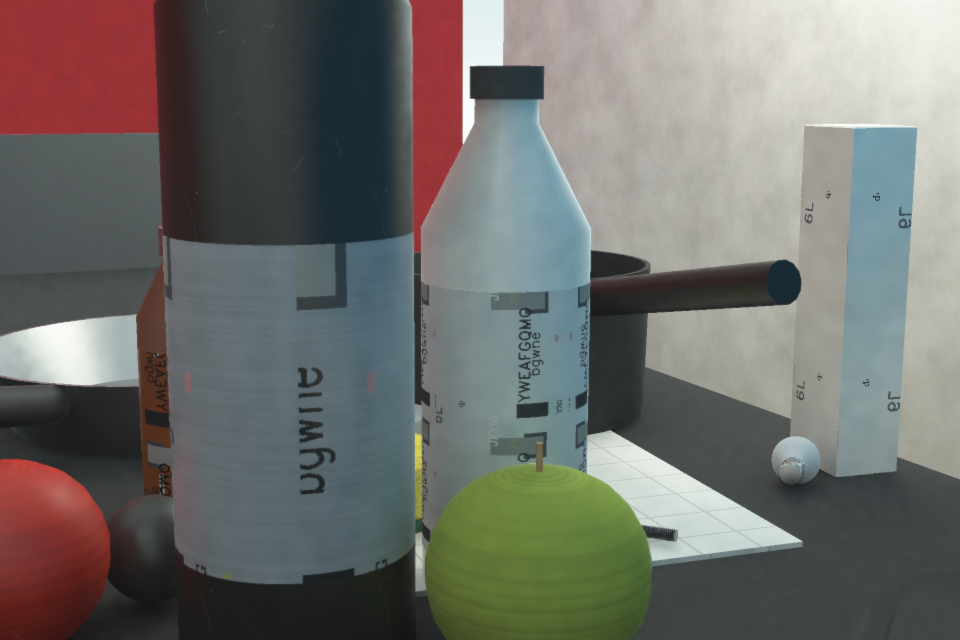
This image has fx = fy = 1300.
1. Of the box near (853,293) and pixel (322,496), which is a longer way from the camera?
the box near (853,293)
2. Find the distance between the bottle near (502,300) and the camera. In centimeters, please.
Looks like 50.1 cm.
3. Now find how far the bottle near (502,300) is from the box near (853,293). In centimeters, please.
About 26.6 cm apart.
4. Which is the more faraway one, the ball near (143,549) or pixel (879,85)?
Pixel (879,85), it's more distant.
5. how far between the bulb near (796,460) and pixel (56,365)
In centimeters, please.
Straight line: 49.6 cm.
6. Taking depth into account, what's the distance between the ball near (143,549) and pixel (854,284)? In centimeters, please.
39.1 cm or so.
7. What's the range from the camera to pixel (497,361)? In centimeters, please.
About 50.5 cm from the camera.
